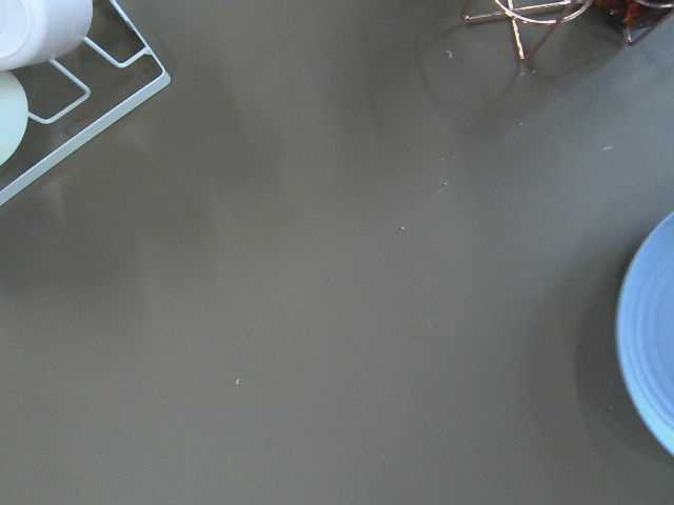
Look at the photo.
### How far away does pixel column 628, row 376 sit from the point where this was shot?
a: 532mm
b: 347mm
b

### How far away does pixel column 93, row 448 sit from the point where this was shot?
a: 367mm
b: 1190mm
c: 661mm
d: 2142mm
a

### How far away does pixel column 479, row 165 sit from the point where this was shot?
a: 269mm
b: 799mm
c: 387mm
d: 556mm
c

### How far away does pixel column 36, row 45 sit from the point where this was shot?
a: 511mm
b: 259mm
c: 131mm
b

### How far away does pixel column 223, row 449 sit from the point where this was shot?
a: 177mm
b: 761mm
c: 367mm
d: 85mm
c

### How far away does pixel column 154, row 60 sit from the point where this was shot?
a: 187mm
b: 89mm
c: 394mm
c

